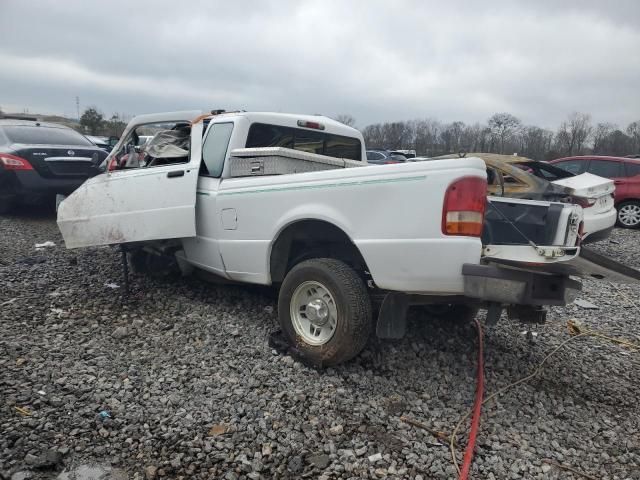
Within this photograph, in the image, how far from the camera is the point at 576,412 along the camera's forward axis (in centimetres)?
330

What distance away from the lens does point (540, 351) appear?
13.9ft

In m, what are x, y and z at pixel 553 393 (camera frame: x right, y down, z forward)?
(1.70, 1.12, 3.53)

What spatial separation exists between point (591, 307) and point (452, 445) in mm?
3647

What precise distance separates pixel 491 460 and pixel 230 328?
2382 millimetres

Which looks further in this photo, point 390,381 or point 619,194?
point 619,194

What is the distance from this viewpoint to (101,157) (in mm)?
8445

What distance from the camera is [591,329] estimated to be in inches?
192

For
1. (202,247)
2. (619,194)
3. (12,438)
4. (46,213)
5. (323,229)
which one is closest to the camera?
(12,438)

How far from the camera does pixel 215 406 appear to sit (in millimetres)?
3123

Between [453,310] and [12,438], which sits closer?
[12,438]

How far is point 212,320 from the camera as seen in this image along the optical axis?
445cm

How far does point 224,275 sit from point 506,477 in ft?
9.51

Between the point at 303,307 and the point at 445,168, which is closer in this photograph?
the point at 445,168

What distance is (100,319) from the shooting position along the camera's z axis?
4426mm

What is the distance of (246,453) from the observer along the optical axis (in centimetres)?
271

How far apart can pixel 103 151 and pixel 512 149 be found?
46.2 metres

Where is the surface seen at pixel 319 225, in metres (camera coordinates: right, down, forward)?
(0.00, -0.11, 3.79)

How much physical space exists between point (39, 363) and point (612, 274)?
4.08 meters

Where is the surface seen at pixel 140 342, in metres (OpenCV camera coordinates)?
(-1.48, 0.85, 4.00)

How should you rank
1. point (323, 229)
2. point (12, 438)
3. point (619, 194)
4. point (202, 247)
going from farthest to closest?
point (619, 194)
point (202, 247)
point (323, 229)
point (12, 438)

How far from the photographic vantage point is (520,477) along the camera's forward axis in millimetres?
2637

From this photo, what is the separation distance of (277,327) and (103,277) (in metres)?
2.49
